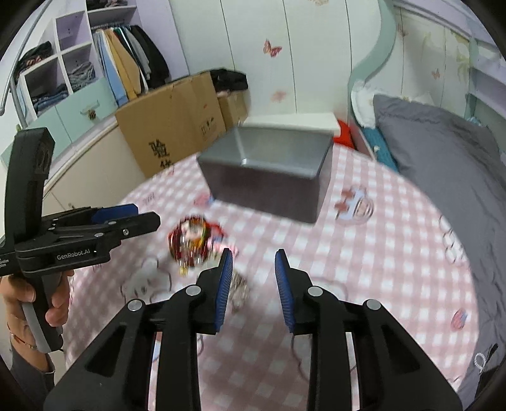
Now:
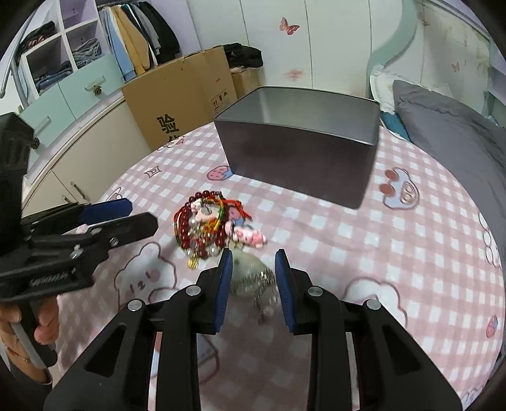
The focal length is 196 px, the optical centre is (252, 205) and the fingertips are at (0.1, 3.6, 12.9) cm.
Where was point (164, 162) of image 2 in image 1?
[158, 191]
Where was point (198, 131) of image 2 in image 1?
[185, 162]
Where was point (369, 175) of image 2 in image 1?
[325, 196]
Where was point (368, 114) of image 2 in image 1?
[318, 148]
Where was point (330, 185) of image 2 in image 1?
[290, 208]
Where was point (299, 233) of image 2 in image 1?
[264, 246]
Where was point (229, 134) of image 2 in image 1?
[211, 169]
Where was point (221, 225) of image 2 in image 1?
[205, 242]
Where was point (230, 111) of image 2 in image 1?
[210, 150]
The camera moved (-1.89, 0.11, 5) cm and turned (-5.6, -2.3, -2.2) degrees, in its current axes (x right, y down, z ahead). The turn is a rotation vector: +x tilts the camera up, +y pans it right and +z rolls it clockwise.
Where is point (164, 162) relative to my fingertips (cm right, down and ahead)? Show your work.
Same point in image 1: (158, 191)
Lens distortion: small
With the camera's turn undone = (158, 191) rotated by (5.6, 2.3, 2.2) degrees = (167, 169)
Disparity in y = 169 - 162 = 7 px, too small to triangulate
Depth by eye ≈ 26.2 cm
Right of the camera ≈ -12.9 cm
Down from the camera ≈ -6.3 cm
From the fingertips = (right, down, depth) - fingertips = (-12.9, -6.3, 26.2) - (0.1, 3.6, 12.9) = (-13.0, -9.9, 13.3) cm
Between the fingers? no
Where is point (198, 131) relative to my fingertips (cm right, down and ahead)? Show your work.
Same point in image 1: (185, 162)
Lens distortion: small
With the camera's turn undone = (185, 162) rotated by (5.6, 2.3, 2.2) degrees = (194, 140)
Disparity in y = 140 - 131 = 9 px, too small to triangulate
Depth by eye ≈ 30.4 cm
Right of the camera ≈ -9.1 cm
Down from the camera ≈ -12.4 cm
From the fingertips = (right, down, depth) - fingertips = (-9.1, -12.4, 30.4) - (0.1, 3.6, 12.9) = (-9.2, -16.0, 17.5) cm
Between the fingers? no
